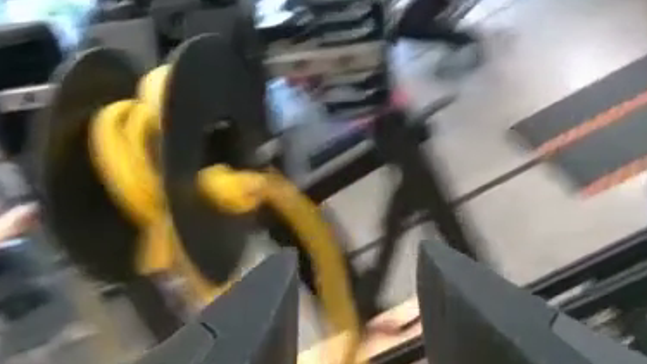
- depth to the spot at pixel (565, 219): 2.0 m.
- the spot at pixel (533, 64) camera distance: 3.5 m.
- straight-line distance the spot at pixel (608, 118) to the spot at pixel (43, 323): 3.0 m.
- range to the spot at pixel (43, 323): 3.0 m.
